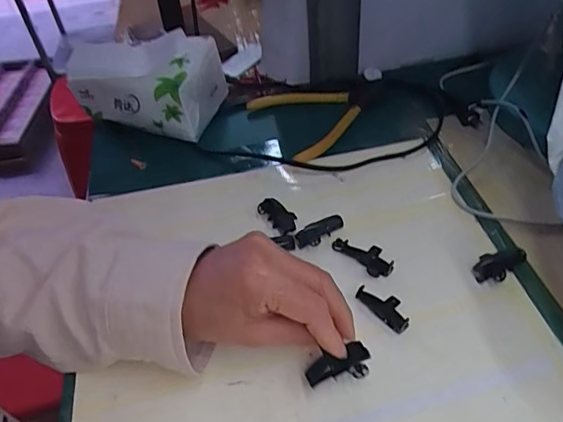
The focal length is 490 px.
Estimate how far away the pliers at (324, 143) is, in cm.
51.7
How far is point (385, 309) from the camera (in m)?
0.347
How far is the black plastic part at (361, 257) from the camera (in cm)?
38.5
